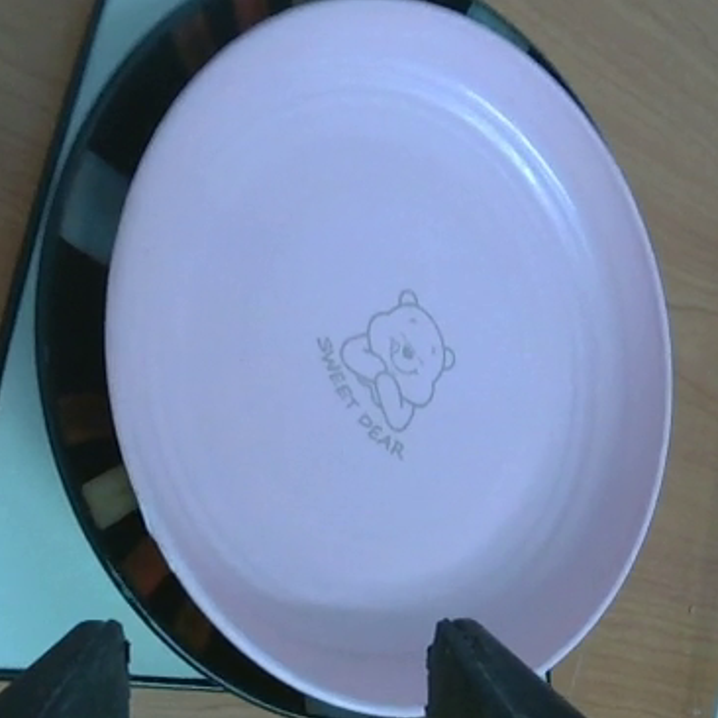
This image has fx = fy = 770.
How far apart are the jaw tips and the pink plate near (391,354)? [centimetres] 15.2
